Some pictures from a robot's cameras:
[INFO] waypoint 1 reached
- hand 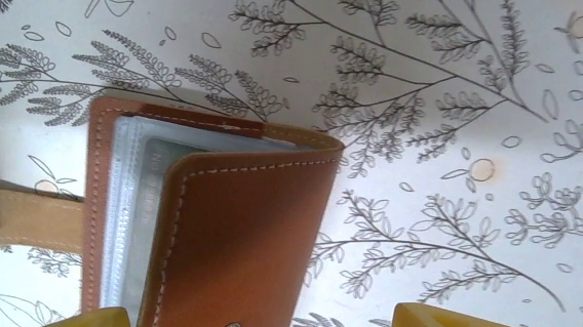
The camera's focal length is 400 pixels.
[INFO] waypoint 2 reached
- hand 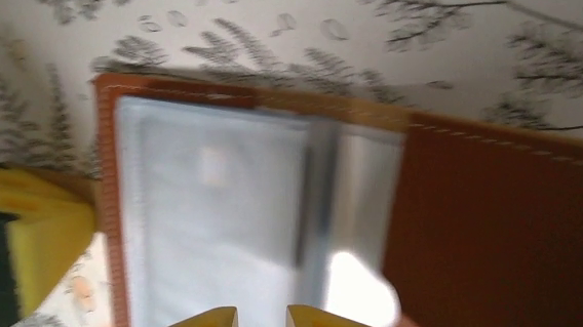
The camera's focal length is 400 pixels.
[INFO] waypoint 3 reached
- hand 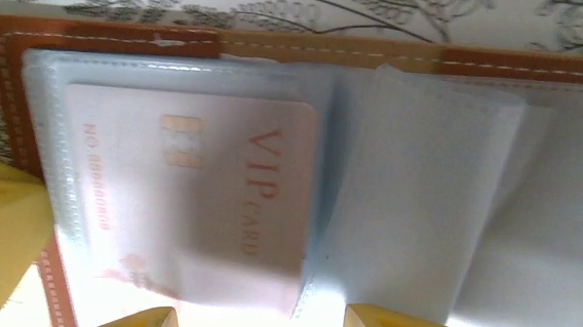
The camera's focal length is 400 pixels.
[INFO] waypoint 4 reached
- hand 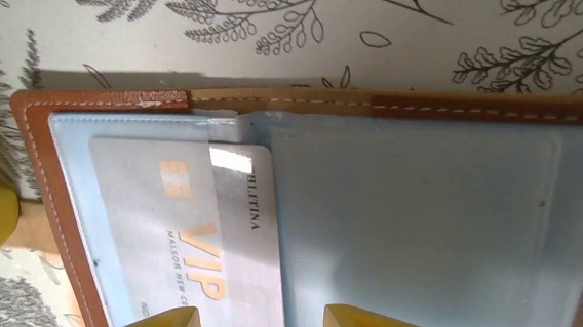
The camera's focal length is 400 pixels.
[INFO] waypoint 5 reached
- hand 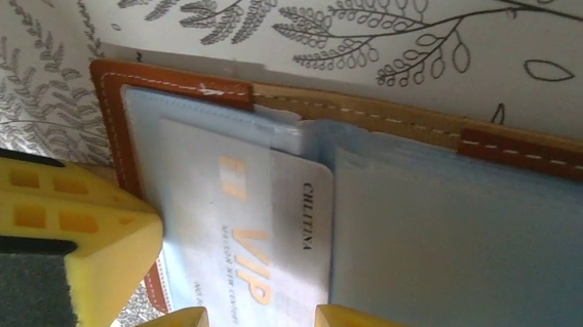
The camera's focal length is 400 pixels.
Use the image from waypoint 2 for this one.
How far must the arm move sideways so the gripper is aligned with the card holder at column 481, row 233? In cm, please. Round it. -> 5 centimetres to the right
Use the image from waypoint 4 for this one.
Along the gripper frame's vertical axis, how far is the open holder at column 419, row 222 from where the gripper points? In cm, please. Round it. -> 2 centimetres up
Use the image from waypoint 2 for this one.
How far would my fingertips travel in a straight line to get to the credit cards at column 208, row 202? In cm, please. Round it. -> 3 centimetres
